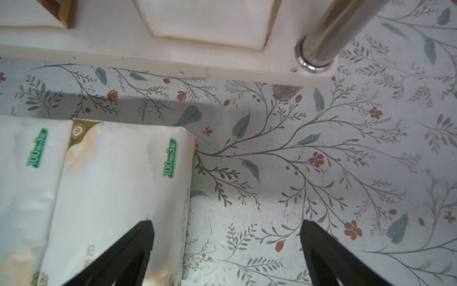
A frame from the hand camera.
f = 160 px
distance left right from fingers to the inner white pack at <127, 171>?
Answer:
Left 73 millimeters.
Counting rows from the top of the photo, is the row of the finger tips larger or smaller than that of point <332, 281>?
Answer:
Smaller.
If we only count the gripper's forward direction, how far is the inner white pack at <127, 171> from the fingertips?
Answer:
Approx. 31 millimeters.
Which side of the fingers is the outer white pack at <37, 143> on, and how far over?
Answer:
Left 144 millimeters.
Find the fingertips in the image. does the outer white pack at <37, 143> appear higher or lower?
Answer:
Higher.
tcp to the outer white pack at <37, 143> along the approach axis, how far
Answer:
Approx. 43 millimeters.
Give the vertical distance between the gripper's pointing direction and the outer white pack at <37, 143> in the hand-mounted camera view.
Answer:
Up 32 millimeters.
